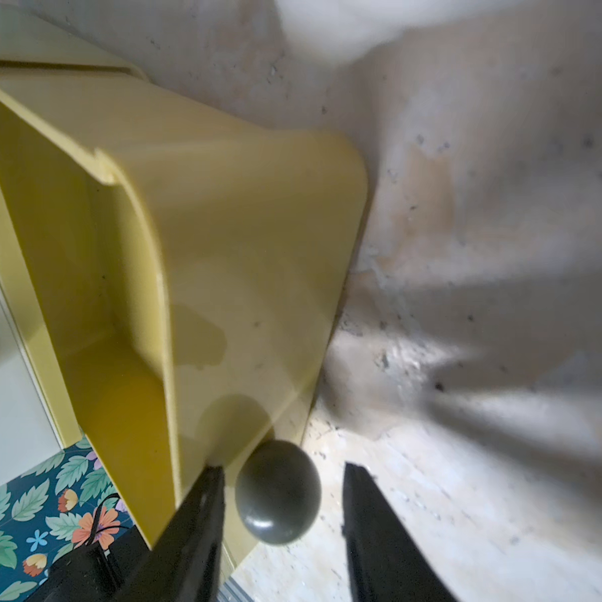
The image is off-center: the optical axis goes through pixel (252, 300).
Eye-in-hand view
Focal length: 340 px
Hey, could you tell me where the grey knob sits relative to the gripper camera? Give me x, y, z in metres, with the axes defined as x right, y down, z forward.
0.002, 0.051, 0.096

